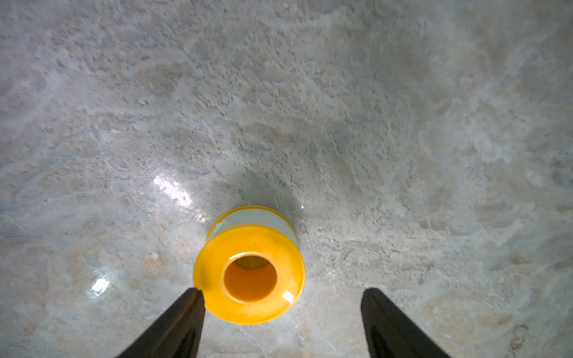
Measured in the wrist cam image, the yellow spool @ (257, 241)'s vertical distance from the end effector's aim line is 2 centimetres up.
